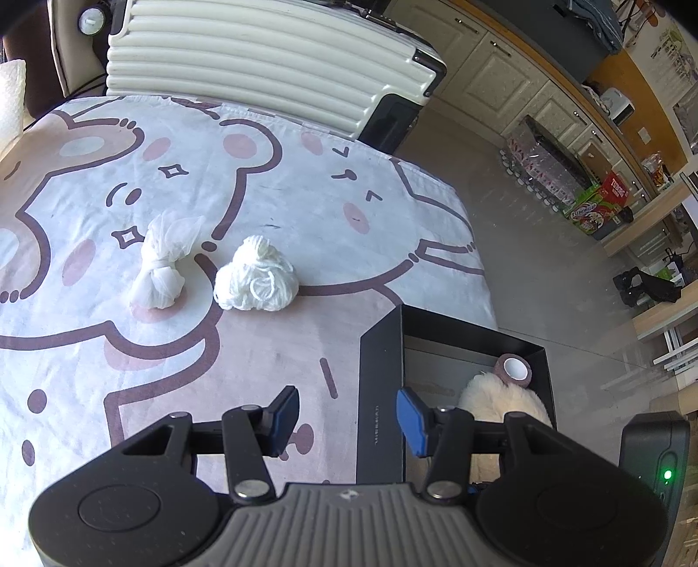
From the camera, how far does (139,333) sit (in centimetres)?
22.1

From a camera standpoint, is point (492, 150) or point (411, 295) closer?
point (411, 295)

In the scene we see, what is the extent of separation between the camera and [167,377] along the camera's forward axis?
0.716ft

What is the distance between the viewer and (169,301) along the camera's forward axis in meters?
0.226

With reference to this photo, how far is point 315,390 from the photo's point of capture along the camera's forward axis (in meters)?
0.263

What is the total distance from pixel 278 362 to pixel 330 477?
0.103 metres

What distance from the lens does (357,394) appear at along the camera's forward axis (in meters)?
0.276

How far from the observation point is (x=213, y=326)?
0.822 ft

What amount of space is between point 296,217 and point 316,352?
152 mm

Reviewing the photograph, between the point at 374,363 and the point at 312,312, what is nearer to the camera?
the point at 374,363

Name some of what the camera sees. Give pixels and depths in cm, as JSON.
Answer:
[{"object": "knotted white bag", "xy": [164, 271], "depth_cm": 21.9}, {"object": "tiled floor", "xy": [545, 262], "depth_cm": 94.3}, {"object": "cartoon bear cloth", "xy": [306, 188], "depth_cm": 36.4}, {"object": "ribbed cream suitcase", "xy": [262, 57], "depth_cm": 31.3}]

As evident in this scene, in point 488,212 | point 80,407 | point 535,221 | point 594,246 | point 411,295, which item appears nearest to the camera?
point 80,407

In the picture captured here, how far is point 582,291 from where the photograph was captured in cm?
101.1

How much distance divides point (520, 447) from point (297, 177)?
37.2 cm

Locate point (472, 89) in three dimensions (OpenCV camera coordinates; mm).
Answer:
(508, -935, 1013)

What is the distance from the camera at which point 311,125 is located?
0.399m

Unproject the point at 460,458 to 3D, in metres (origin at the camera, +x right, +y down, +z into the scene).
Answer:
(0.028, 0.034, 0.071)

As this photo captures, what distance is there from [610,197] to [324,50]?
1547mm
